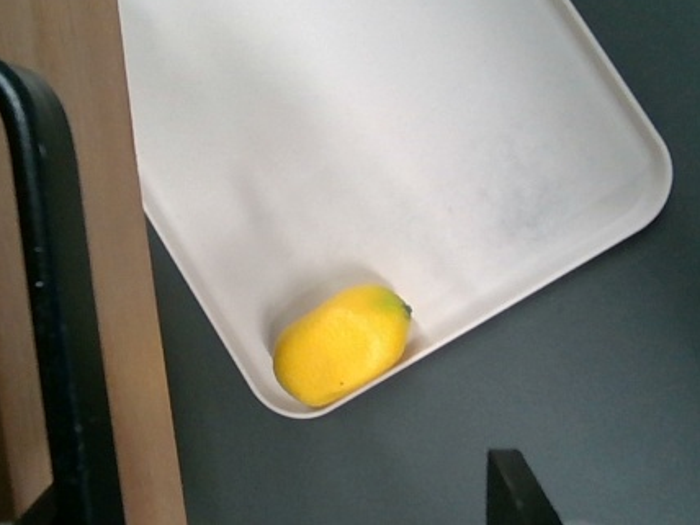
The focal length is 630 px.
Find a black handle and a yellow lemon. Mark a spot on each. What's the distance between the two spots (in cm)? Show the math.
Black handle: at (48, 277), depth ≈ 11.5 cm
Yellow lemon: at (344, 345), depth ≈ 32.9 cm
Offset across the image ≈ 7.4 cm
Depth offset = 32.9 - 11.5 = 21.4 cm
Total distance = √(offset across the image² + depth offset²) = √(7.4² + 21.4²) = 22.6 cm
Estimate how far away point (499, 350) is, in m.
0.36
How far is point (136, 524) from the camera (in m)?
0.19
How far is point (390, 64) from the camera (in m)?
0.36
